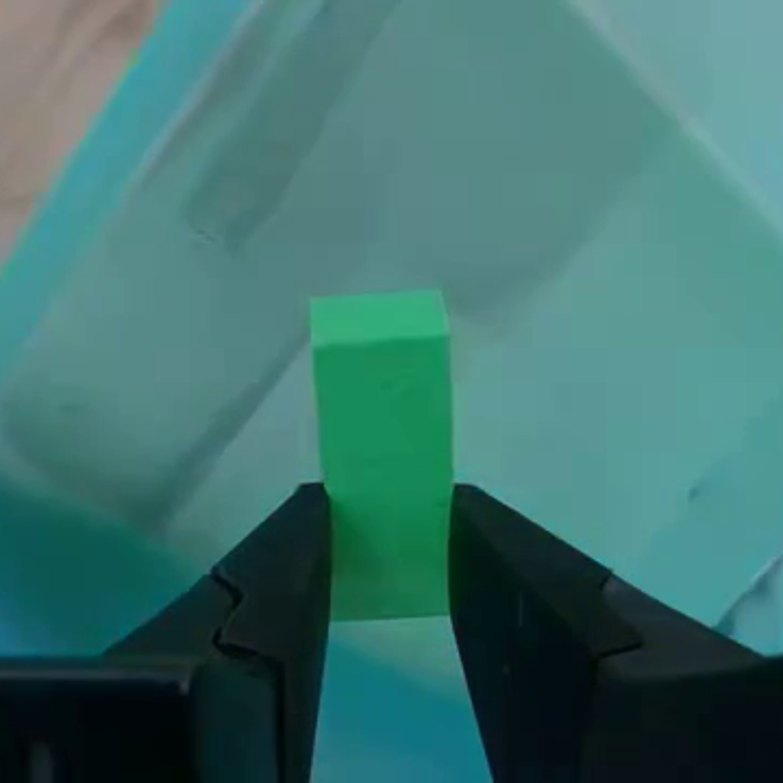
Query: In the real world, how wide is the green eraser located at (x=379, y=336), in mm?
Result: 18
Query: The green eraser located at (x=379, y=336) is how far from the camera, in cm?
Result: 9.3
